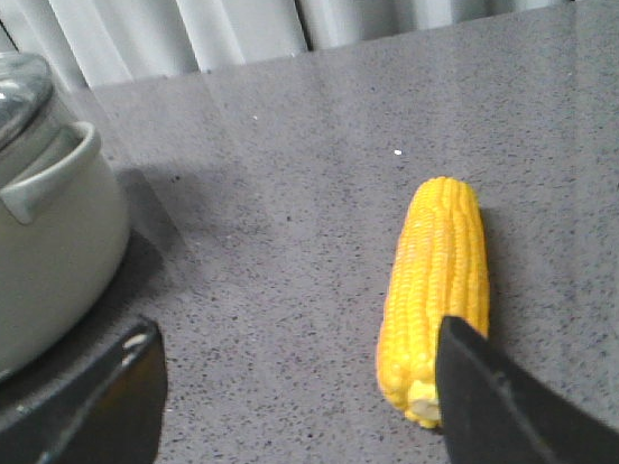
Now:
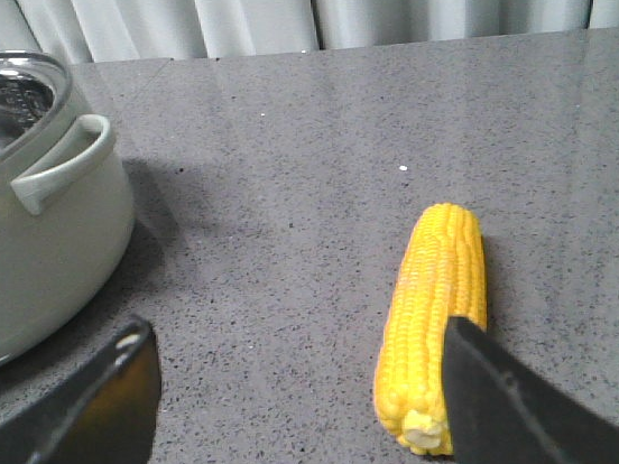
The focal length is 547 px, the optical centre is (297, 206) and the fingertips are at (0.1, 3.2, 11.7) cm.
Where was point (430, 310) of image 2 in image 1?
[428, 280]
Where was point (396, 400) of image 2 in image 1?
[399, 372]
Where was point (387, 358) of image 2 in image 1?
[387, 331]
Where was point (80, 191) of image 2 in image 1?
[70, 198]
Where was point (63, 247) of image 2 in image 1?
[57, 255]
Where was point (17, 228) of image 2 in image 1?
[7, 238]
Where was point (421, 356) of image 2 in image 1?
[421, 325]
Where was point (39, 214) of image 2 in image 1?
[29, 223]
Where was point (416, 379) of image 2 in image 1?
[417, 348]
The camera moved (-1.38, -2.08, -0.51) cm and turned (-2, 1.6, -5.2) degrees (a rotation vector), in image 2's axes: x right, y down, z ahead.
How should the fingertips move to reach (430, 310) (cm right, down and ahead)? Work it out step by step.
Match in image 1: (428, 280)
Lens distortion: small
Without the rotation = (428, 280) rotated by (2, -1.6, 5.2) degrees = (405, 271)
Shift in y = 271 − 310 = -39 px
Pixels from centre = 271 − 206 = 65 px
Depth = (focal length × move down − pixels from centre × move ahead) / shift = (547 × (-2.08) − 65 × (-0.51)) / (-39) = (-1137.76 − (-33.15)) / (-39) = -1104.61 / (-39) = 28.3 cm
Right of the camera = (x − centre x) × depth / focal length = (430 − 297) × 28.3 / 547 = 6.9 cm
Down from the camera = (y − centre y) × depth / focal length = (310 − 206) × 28.3 / 547 = 5.4 cm
From the fingertips = (right, down, depth) − fingertips = (6.9, 5.4, 28.3) − (0.1, 3.2, 11.7) = (6.8, 2.2, 16.6) cm
Would the fingertips close on that exact spot? no
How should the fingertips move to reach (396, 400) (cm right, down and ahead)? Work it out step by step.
Match in image 1: (399, 372)
Lens distortion: small
Without the rotation = (399, 372) rotated by (2, -1.6, 5.2) degrees = (368, 358)
Shift in y = 358 − 400 = -42 px
Pixels from centre = 358 − 206 = 152 px
Depth = (focal length × move down − pixels from centre × move ahead) / shift = (547 × (-2.08) − 152 × (-0.51)) / (-42) = (-1137.76 − (-77.52)) / (-42) = -1060.24 / (-42) = 25.2 cm
Right of the camera = (x − centre x) × depth / focal length = (396 − 297) × 25.2 / 547 = 4.6 cm
Down from the camera = (y − centre y) × depth / focal length = (400 − 206) × 25.2 / 547 = 8.9 cm
From the fingertips = (right, down, depth) − fingertips = (4.6, 8.9, 25.2) − (0.1, 3.2, 11.7) = (4.5, 5.7, 13.5) cm
Would the fingertips close on that exact spot? no
